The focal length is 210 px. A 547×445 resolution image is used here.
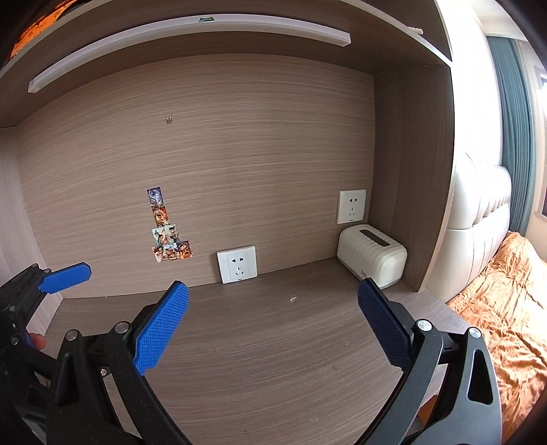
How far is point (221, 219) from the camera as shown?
0.419m

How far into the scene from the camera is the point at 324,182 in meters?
0.461

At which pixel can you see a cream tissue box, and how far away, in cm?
[372,256], 40.5 cm

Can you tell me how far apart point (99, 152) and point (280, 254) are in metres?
0.459

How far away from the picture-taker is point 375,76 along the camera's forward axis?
0.381 meters

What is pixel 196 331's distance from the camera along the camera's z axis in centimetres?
33.5

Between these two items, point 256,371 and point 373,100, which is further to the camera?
point 373,100

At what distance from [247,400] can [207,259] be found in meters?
0.302

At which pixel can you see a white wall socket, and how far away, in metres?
(237, 264), 0.457 metres

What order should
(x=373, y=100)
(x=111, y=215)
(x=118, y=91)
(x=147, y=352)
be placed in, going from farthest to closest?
(x=373, y=100), (x=111, y=215), (x=118, y=91), (x=147, y=352)

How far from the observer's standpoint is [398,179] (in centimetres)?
41.6

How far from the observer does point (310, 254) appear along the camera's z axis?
1.723 ft

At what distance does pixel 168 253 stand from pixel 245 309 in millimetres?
201

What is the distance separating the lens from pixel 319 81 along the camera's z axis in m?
0.365

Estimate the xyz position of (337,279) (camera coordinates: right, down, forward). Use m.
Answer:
(0.153, 0.127, 0.468)

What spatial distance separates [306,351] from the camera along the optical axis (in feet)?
0.978

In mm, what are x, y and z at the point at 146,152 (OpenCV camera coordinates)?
(-233, -133, 320)

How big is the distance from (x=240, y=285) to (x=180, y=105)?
39.6 centimetres

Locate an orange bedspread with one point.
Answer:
(506, 307)

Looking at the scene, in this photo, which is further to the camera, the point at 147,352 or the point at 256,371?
the point at 256,371
